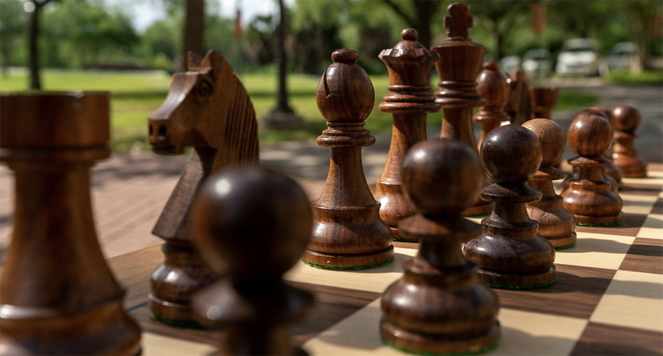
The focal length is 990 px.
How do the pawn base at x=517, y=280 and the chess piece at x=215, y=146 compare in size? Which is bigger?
chess piece

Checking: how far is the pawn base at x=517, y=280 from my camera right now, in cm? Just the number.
27.5

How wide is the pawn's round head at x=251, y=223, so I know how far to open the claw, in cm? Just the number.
2.3

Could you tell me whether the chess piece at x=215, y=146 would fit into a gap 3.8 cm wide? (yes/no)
Yes

